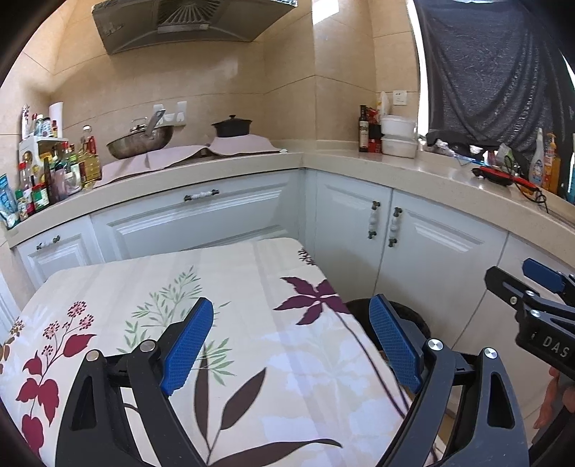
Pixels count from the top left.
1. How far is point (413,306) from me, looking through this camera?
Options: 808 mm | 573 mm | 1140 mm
573 mm
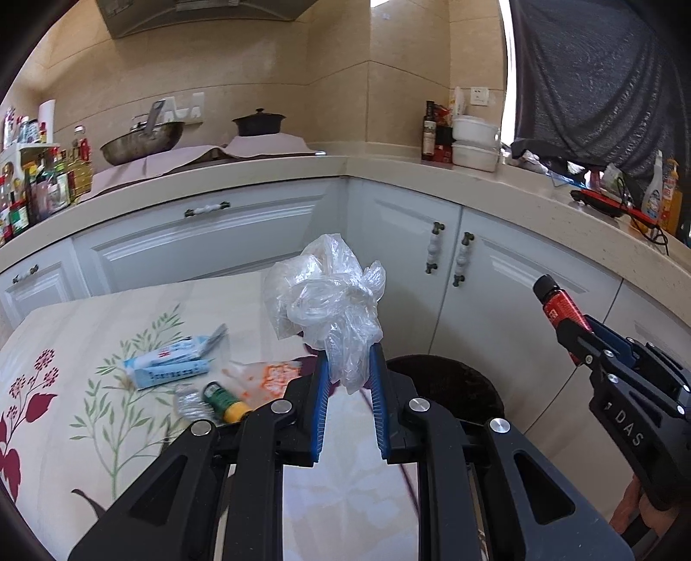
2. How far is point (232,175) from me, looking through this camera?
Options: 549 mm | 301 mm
549 mm
